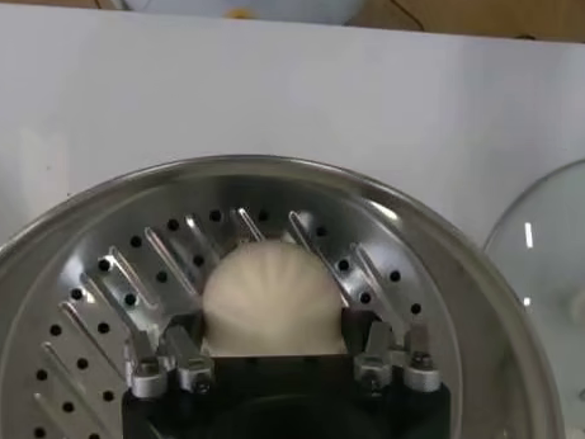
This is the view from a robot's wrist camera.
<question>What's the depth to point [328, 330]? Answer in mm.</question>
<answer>221mm.</answer>
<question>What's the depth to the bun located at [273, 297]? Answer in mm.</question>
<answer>216mm.</answer>
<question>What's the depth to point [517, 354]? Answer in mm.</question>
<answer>198mm.</answer>
